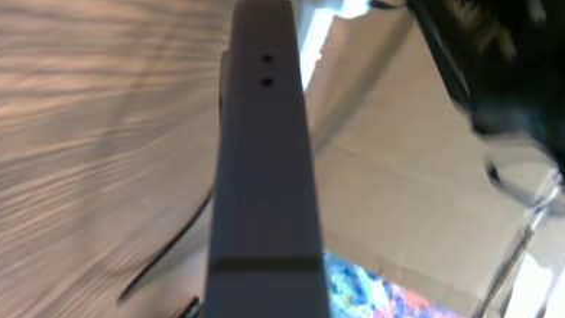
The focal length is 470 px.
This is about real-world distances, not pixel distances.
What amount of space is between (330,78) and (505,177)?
0.360 meters

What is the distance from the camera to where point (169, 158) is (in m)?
0.333

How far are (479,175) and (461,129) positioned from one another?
0.298ft

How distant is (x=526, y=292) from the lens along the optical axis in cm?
89.0

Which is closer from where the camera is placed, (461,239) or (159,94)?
(159,94)

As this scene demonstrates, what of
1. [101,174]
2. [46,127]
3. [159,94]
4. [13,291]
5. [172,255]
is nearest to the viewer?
[46,127]

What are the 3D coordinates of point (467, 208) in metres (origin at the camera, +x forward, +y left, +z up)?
(0.882, -0.342, -0.092)

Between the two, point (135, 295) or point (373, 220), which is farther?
point (373, 220)

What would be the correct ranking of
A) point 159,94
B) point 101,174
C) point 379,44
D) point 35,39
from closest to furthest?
point 35,39 < point 101,174 < point 159,94 < point 379,44

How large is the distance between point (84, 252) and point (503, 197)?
781 millimetres

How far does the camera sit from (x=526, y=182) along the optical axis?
843 mm

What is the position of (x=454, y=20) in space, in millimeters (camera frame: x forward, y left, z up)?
(228, -84, 67)

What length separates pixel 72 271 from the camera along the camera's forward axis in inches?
10.65

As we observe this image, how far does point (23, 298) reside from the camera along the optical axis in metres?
0.235

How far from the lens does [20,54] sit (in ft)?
0.545

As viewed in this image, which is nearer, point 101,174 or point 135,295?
point 101,174

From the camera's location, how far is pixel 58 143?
0.683 ft

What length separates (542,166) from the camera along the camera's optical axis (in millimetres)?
830

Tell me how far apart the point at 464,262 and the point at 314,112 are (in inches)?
15.96

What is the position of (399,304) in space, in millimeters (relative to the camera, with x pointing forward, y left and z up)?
(972, -238, -295)

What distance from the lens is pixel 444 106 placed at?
0.850m

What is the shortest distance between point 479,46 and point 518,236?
75.6cm
